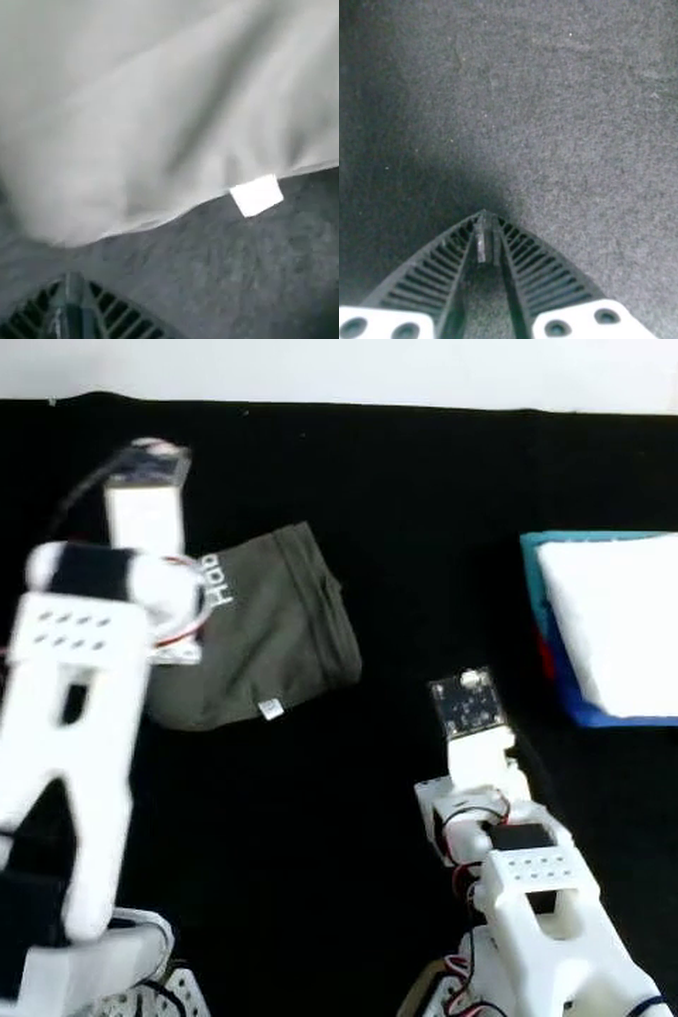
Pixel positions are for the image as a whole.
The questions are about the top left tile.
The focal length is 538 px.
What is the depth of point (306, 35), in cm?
20.6
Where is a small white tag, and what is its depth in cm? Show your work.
Position in the image: (255, 194)
Endpoints: (236, 204), (279, 188)
Apparent size = √((279 − 236)² + (204 − 188)²) = 46 px
True size ≈ 1.9 cm
Depth = focal length × true size ÷ apparent size = 538 × 1.9 ÷ 46 = 22.2 cm
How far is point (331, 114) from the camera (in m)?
0.213
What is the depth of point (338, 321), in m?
0.229
